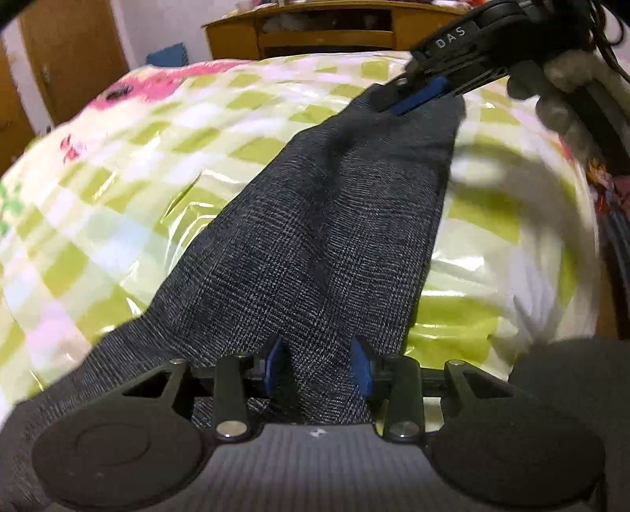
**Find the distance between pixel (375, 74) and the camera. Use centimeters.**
approximately 41.3 centimeters

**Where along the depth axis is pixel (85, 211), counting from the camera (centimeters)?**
approximately 25.6 centimeters

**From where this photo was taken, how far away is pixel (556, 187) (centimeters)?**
approximately 19.8 centimeters

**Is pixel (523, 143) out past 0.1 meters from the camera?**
yes

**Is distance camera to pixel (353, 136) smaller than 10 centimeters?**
no

